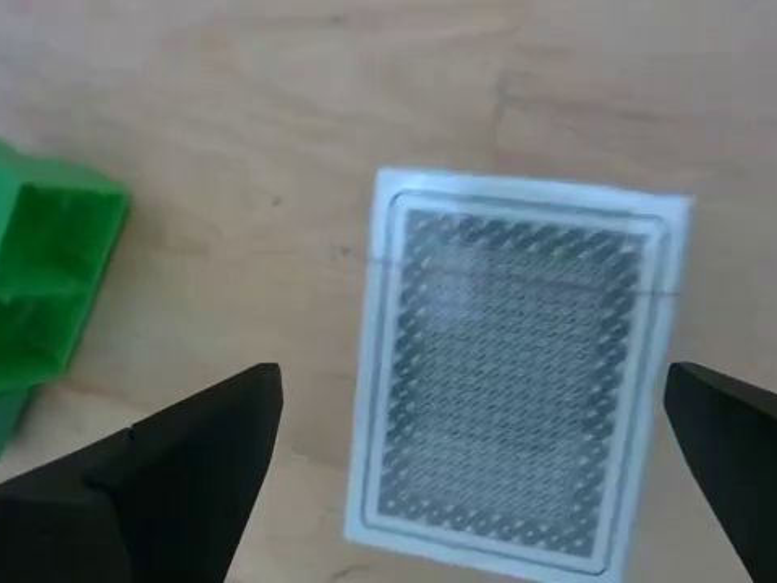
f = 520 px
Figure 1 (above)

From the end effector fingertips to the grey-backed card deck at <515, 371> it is 0.014 m.
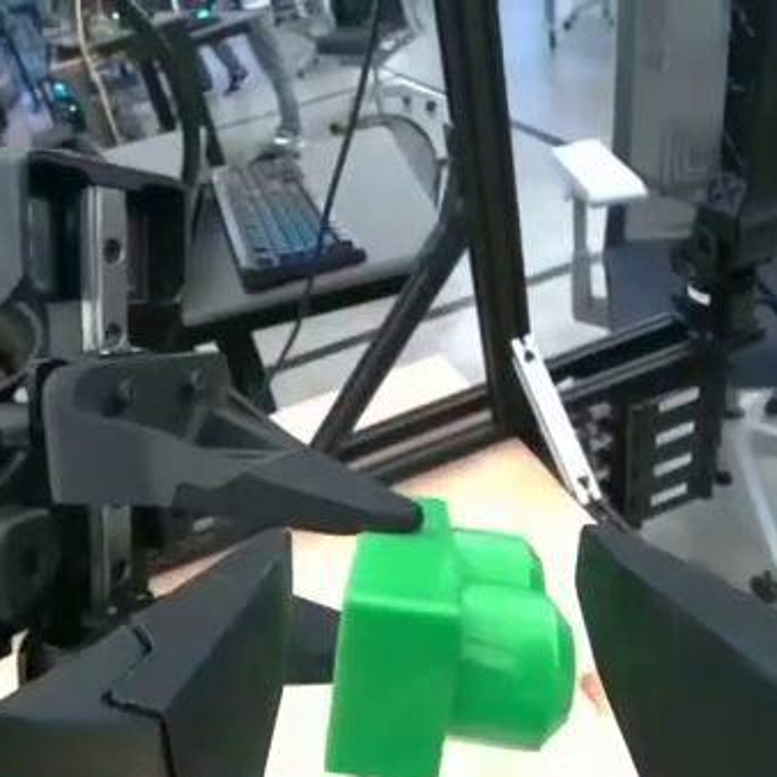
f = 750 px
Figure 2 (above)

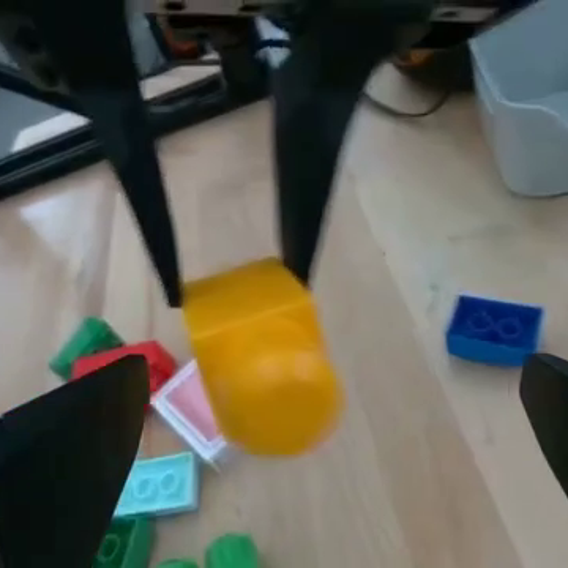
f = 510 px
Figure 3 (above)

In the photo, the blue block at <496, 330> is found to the right of the gripper.
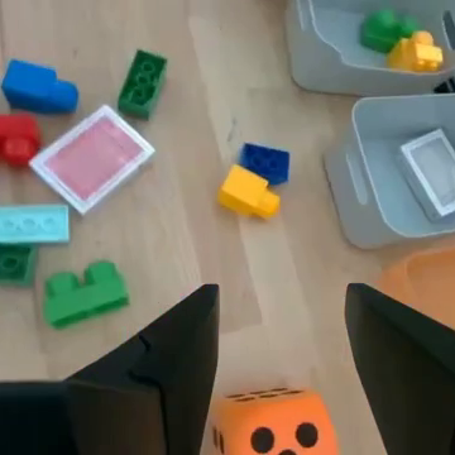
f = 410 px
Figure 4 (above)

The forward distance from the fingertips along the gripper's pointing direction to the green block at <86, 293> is 0.187 m.
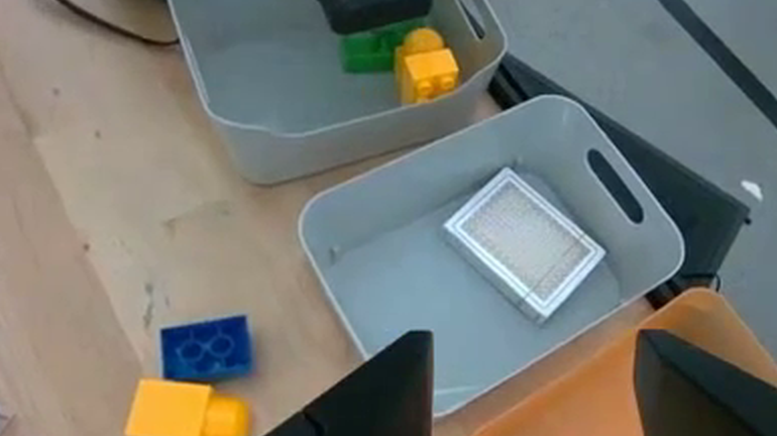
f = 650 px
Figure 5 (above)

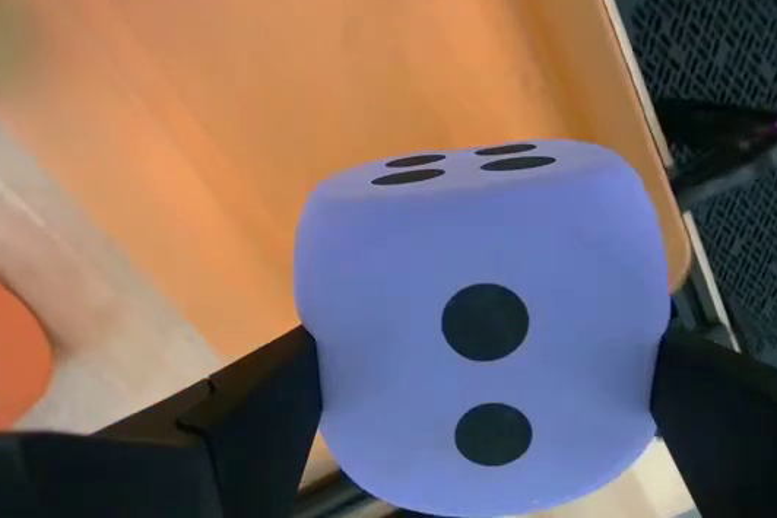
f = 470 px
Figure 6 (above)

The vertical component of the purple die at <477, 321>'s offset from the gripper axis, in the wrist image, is 0.013 m up.
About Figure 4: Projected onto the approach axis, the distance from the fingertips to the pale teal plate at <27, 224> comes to 0.227 m.
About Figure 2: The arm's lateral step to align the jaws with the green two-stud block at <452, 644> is 0.005 m to the right.
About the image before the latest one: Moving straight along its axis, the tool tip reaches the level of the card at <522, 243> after 0.307 m.
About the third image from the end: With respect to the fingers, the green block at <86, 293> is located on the left.
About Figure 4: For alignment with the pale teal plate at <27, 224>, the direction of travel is left.
